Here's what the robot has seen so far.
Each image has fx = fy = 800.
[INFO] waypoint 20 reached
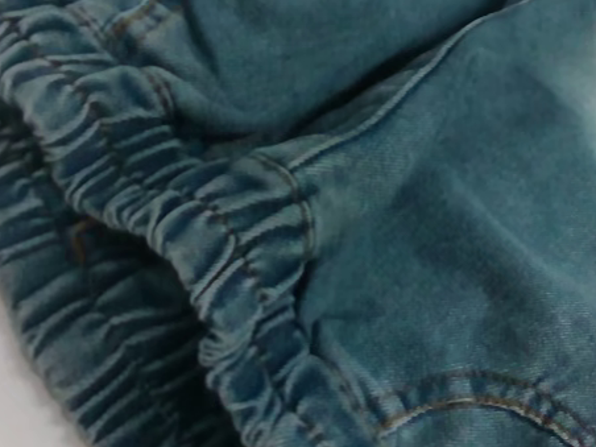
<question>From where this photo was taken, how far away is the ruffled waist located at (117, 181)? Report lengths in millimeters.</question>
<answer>189 mm</answer>
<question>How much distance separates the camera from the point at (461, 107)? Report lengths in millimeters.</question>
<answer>287 mm</answer>
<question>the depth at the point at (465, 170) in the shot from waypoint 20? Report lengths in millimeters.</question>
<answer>274 mm</answer>
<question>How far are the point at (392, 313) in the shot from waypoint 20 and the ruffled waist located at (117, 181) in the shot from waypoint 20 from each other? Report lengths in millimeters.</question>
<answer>86 mm</answer>
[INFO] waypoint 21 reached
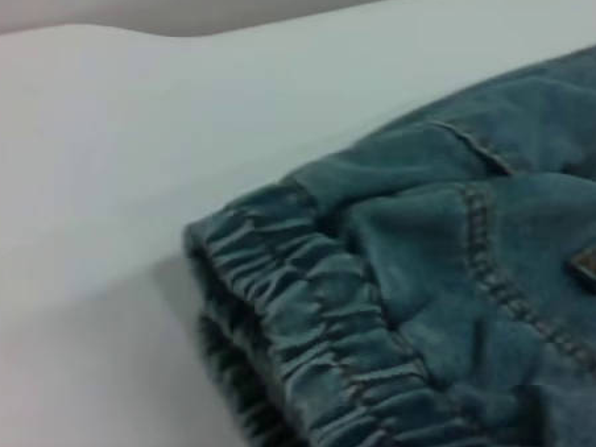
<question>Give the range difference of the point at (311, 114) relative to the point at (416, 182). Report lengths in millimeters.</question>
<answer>65 mm</answer>
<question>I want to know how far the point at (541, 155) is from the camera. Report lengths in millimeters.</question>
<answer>305 mm</answer>
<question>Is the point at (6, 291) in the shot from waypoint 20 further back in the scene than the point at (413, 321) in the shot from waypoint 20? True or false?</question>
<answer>False</answer>
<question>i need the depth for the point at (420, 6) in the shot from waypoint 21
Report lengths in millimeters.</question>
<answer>404 mm</answer>
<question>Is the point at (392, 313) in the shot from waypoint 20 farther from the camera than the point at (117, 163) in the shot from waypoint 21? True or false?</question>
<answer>False</answer>
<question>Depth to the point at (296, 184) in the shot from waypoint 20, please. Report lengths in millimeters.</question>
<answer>210 mm</answer>
